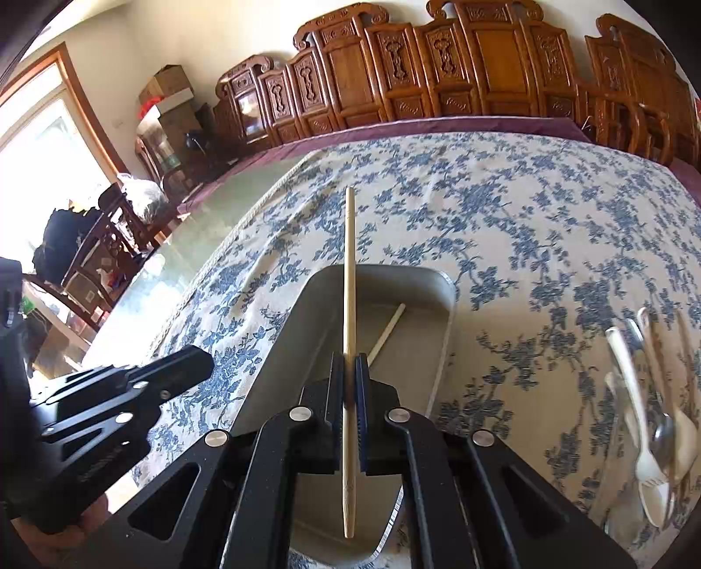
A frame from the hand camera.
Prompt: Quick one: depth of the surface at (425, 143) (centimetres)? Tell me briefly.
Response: Looking through the camera, the surface at (425, 143) is about 49.0 cm away.

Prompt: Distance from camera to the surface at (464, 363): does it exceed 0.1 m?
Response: yes

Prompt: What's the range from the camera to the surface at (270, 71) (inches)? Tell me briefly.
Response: The surface at (270, 71) appears at a camera distance of 43.0 in.

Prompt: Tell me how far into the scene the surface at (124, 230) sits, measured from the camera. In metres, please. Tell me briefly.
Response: Measured from the camera, the surface at (124, 230) is 1.331 m away.

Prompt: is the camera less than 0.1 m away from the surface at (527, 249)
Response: no

